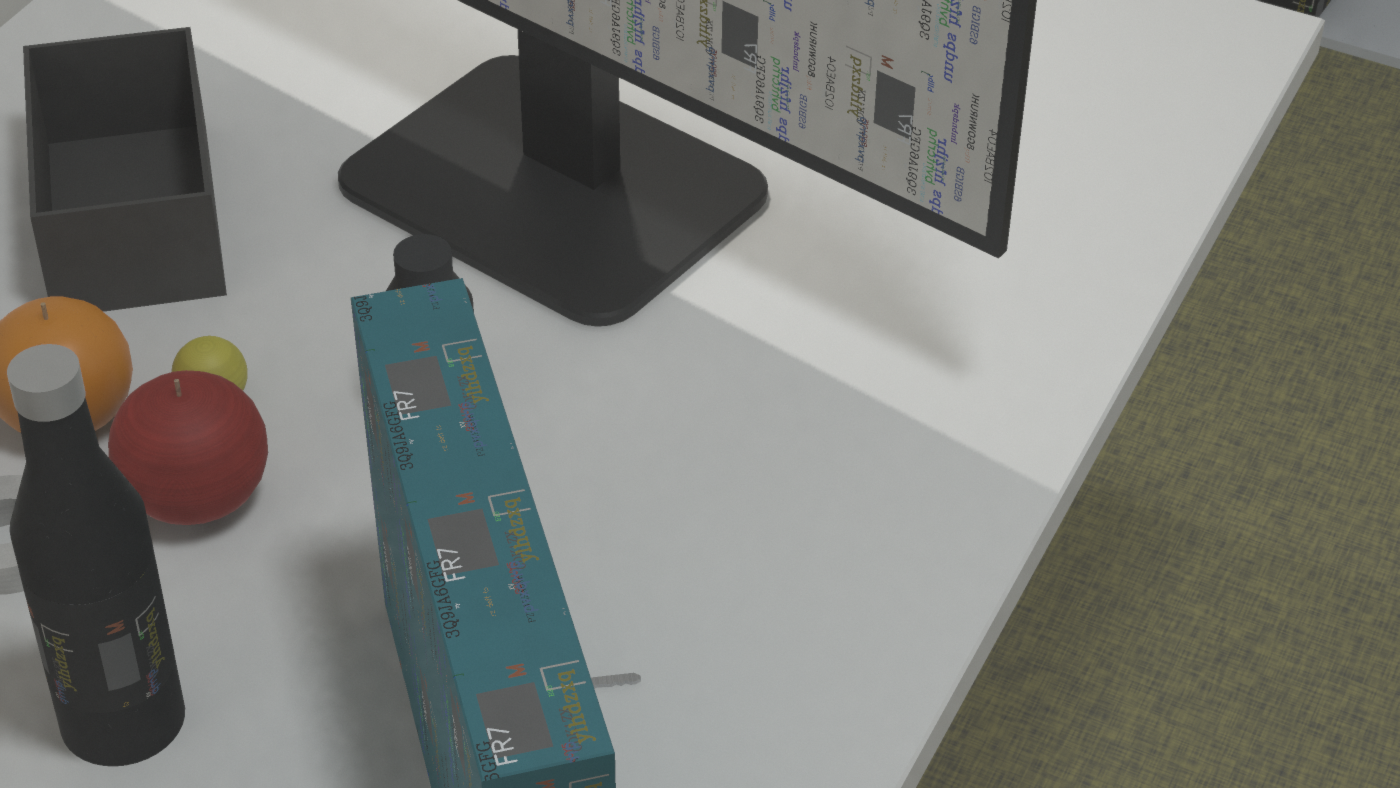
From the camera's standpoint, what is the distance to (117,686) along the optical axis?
3.888 ft

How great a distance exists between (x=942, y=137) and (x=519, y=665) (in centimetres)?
43.0

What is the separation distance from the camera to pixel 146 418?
129.4 cm

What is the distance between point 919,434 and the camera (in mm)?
1392

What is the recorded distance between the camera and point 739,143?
1575mm

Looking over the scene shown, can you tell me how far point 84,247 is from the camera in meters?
1.424

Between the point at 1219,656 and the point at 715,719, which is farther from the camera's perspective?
the point at 1219,656

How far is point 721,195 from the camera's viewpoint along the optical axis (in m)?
1.523

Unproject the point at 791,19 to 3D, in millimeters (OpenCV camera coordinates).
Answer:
(47, -193, 1324)

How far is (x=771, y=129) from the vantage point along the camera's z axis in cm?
138.1

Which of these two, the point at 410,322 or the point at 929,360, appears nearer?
the point at 410,322

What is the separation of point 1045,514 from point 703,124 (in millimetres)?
377

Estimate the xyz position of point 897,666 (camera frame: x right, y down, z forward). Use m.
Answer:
(0.098, 0.135, 1.272)

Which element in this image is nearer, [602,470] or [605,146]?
[602,470]

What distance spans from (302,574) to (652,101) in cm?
43.7

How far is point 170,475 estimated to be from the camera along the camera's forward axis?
1.288 metres

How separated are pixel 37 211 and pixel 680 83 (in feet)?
1.184
